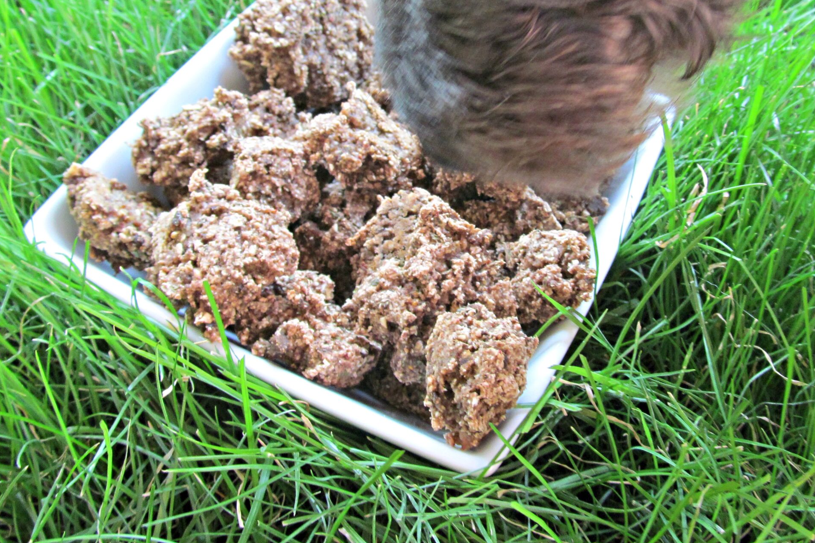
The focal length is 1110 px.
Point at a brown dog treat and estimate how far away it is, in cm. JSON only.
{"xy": [415, 274], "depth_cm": 29.0}
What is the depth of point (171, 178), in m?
0.324
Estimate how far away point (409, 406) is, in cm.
29.4
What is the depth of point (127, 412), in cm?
31.3
